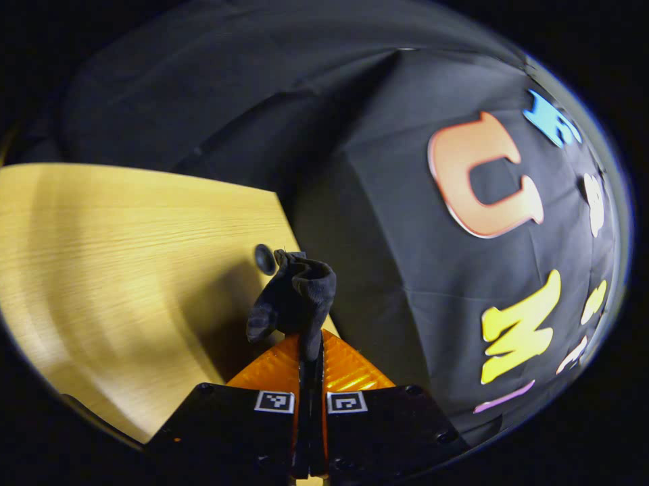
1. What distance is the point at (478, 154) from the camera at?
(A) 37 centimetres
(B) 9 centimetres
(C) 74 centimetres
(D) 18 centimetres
(A) 37 centimetres
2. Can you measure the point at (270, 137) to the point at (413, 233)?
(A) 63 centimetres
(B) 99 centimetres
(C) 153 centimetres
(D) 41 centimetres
(D) 41 centimetres
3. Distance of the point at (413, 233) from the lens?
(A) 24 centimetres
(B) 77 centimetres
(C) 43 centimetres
(C) 43 centimetres
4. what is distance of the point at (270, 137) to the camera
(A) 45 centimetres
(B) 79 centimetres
(A) 45 centimetres
